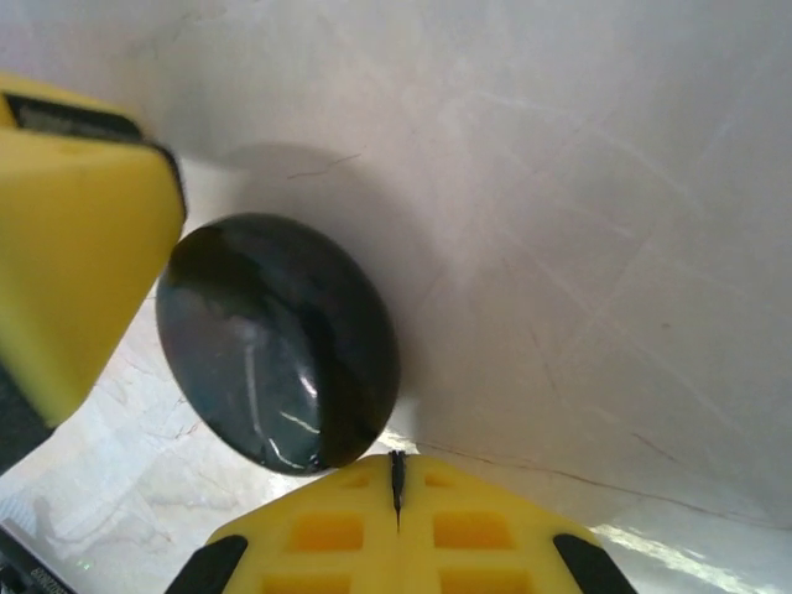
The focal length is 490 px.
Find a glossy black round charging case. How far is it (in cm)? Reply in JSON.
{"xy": [279, 340], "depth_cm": 7.2}
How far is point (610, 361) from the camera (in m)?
0.068
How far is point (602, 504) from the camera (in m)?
0.078
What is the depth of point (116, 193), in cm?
6.6
